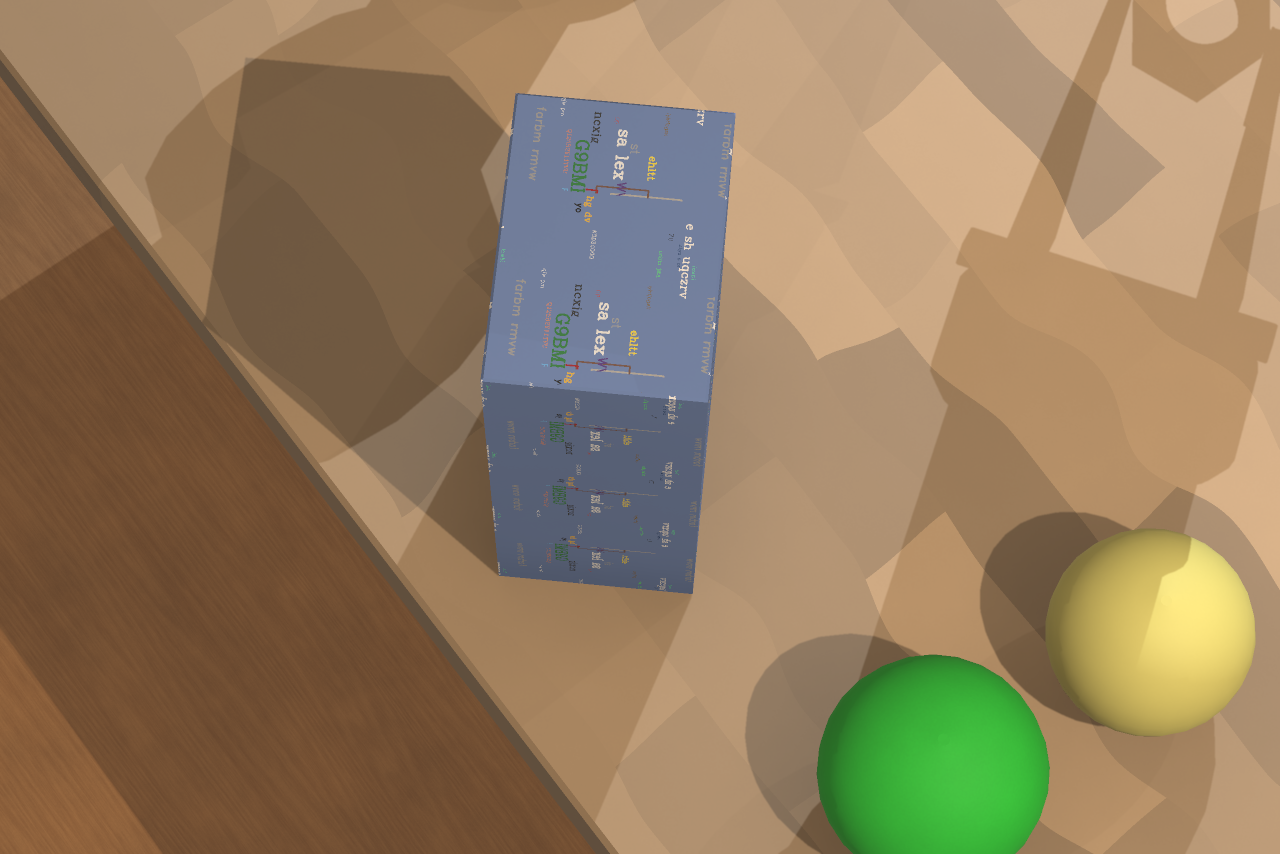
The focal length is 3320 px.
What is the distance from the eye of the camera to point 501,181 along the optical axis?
1.156 metres

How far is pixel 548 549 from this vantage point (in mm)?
1073

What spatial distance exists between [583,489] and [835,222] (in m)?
0.184

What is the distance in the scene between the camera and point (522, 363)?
941mm

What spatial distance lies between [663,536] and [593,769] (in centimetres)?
8.6

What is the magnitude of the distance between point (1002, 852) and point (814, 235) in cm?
23.9

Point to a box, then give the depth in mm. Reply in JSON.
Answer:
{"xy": [604, 339], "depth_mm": 944}

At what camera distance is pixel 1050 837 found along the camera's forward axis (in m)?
1.075

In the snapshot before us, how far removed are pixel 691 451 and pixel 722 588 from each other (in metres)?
0.136

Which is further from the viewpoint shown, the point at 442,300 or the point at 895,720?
the point at 442,300

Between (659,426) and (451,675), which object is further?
(451,675)

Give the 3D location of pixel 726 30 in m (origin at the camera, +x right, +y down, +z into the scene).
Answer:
(0.031, -0.141, 1.178)

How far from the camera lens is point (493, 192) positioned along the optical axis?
1.155 meters

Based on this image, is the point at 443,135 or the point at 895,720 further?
the point at 443,135

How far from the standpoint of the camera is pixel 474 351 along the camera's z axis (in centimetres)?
113.3

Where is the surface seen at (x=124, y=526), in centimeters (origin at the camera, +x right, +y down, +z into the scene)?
(-27.4, 5.3, 176.5)

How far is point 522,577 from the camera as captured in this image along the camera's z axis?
1.103 metres

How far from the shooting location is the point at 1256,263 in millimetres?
1148
